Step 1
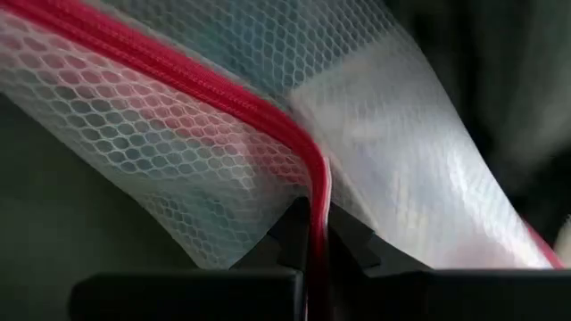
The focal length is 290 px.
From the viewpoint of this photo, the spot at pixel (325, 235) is 3.2 inches away.
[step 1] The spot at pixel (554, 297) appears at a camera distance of 1.4 inches.
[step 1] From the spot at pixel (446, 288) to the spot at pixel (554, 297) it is 0.5 inches.
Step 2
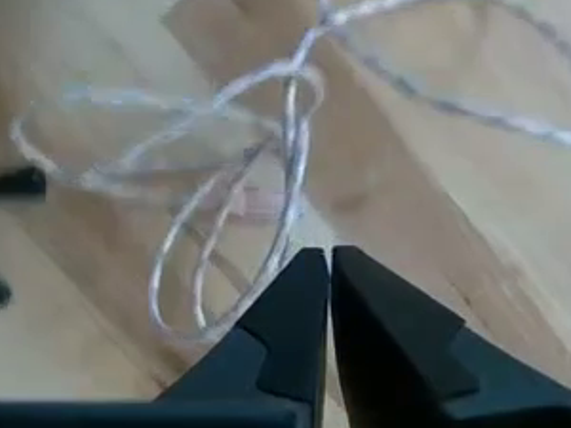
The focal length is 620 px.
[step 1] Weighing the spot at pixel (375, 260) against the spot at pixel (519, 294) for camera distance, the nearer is the spot at pixel (519, 294).
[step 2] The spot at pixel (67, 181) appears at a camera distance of 8.8 inches.
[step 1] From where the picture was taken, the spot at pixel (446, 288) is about 1.4 inches away.
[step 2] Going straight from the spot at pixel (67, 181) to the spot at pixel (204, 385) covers 7.1 inches.
